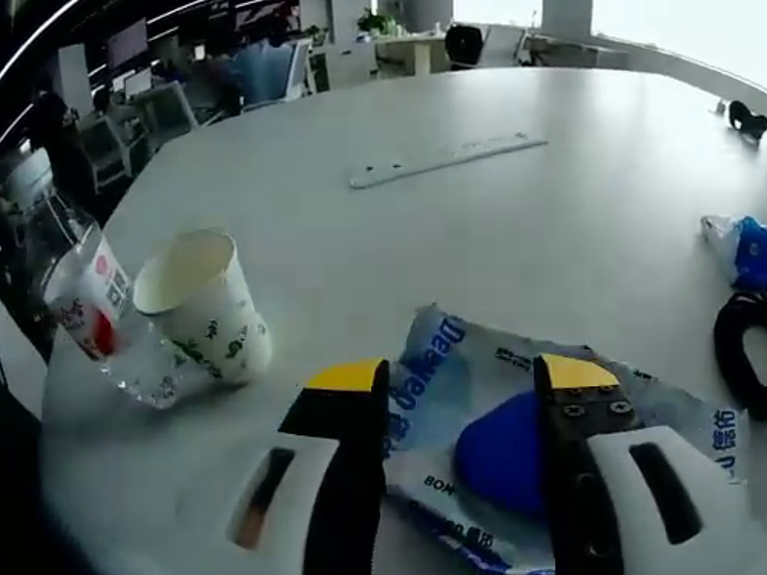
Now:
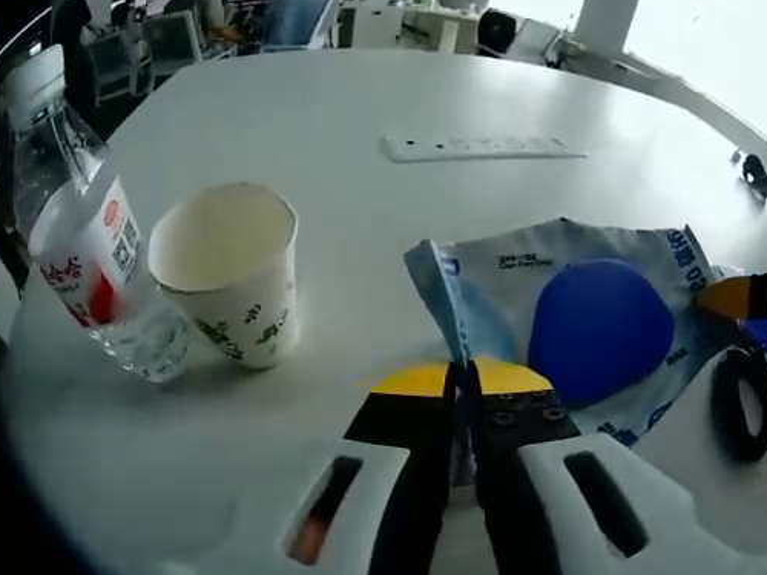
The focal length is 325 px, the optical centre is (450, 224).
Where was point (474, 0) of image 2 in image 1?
[439, 19]
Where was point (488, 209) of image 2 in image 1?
[445, 213]
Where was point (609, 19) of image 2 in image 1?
[571, 6]
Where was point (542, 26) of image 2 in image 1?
[507, 29]
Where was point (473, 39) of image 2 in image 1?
[444, 56]
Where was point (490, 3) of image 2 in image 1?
[453, 18]
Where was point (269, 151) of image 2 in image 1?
[245, 202]
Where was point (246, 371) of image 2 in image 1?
[229, 388]
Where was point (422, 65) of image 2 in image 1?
[390, 94]
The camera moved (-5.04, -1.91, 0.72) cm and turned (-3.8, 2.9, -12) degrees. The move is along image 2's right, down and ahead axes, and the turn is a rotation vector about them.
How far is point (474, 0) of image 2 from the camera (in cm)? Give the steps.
In image 1: (439, 19)
Lens distortion: too large to triangulate
Estimated depth ≈ 398.4 cm
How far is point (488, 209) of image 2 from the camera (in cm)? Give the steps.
In image 1: (445, 213)
Lens distortion: small
Corrected for the turn = (445, 213) rotated by (3.8, -2.9, 12) degrees = (433, 189)
Parallax in x = 433 - 488 = -55 px
Pixels from centre = 433 - 450 = -17 px
Depth = (focal length * move right - pixels from centre * move ahead) / parallax = (325 * (-5.04) - (-17) * 0.72) / (-55) = (-1638 - (-12.24)) / (-55) = -1625.76 / (-55) = 29.6 cm
